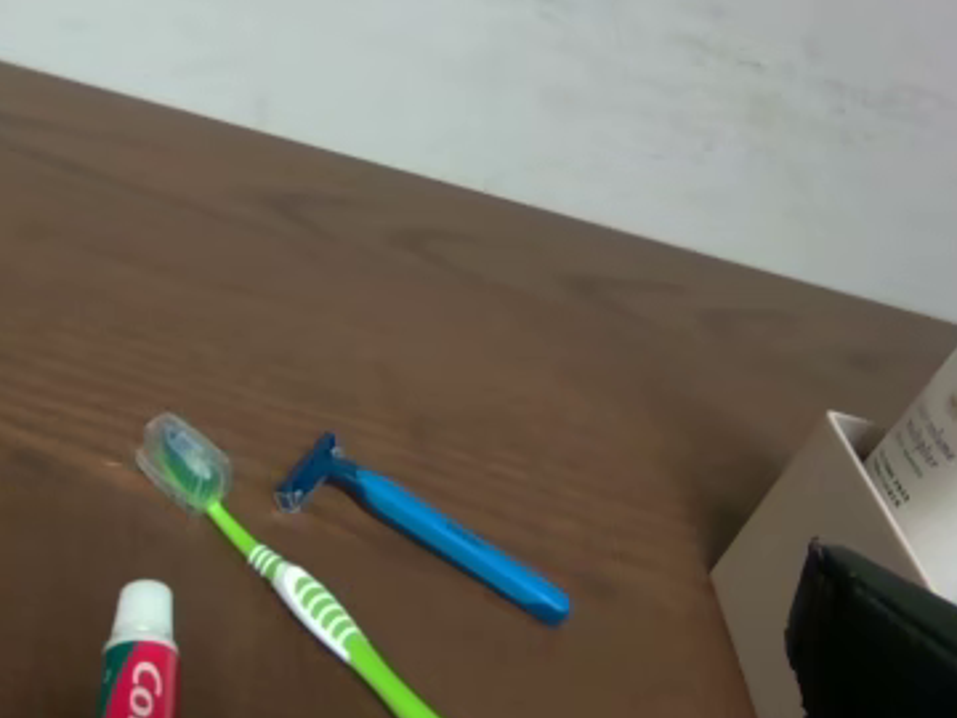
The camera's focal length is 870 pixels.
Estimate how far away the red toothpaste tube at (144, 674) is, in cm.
23.0
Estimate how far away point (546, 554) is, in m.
0.346
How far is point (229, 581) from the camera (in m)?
0.294
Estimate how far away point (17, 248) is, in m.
0.422
